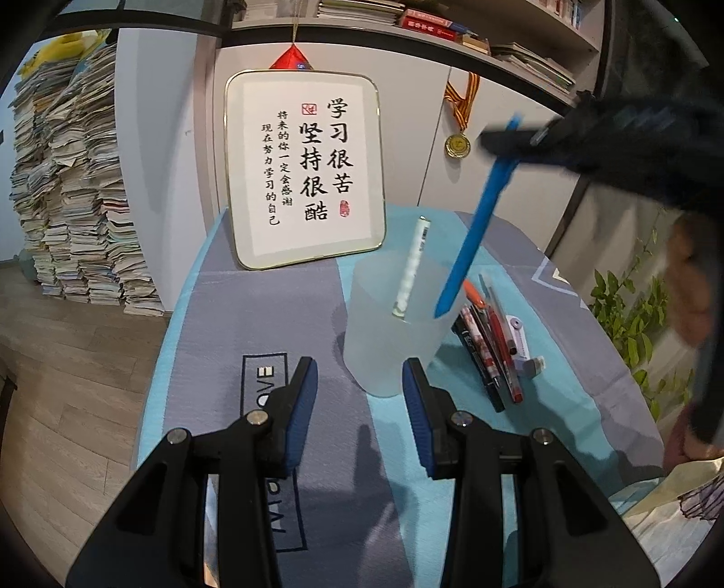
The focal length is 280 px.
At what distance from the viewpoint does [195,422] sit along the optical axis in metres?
0.166

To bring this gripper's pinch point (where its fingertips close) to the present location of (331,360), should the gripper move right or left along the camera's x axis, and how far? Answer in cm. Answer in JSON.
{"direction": "left", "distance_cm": 2.8}

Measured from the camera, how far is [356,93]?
28.4 cm

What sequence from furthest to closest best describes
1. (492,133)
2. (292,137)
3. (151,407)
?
(292,137) → (151,407) → (492,133)

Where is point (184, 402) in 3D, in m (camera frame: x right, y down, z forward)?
(-0.142, 0.086, 0.175)

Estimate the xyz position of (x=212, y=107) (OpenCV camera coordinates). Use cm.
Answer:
(-33.3, -41.3, 44.1)

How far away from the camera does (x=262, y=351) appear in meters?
0.227

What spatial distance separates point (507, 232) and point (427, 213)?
0.179 m

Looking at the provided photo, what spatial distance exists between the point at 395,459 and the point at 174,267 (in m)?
0.762

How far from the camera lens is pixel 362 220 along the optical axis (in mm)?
341

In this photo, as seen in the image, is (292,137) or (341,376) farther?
(292,137)

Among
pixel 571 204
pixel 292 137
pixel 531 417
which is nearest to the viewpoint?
pixel 531 417

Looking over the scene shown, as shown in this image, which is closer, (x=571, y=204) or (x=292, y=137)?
(x=292, y=137)

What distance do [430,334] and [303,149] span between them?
0.249m

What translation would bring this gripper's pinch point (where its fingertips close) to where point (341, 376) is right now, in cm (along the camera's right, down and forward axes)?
(-1.8, 3.2, 9.3)

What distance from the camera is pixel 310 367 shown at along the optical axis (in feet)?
0.365

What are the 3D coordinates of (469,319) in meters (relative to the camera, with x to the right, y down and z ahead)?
(0.115, 0.026, 0.285)

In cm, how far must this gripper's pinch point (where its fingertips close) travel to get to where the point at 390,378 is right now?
7.3

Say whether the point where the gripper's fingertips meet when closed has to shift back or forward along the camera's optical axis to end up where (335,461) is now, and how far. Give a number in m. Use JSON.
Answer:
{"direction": "forward", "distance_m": 0.038}

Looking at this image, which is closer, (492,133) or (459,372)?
(492,133)

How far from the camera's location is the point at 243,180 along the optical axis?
0.863 ft

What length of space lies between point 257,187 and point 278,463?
282mm

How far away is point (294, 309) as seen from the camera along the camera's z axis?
26.9cm

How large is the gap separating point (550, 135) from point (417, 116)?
1.836 feet

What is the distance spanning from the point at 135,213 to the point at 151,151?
0.183 m

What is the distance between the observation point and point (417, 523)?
138 millimetres

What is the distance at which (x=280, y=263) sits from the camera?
1.016ft
